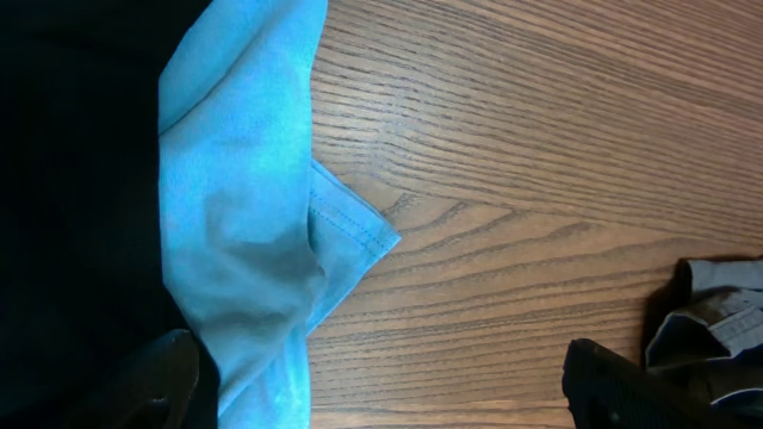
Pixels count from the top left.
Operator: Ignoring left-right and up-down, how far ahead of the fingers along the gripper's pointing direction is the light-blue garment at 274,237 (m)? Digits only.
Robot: 0.072
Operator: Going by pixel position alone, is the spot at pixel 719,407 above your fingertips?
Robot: no
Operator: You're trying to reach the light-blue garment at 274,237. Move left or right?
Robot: left
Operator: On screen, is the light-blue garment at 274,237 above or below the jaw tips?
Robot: above
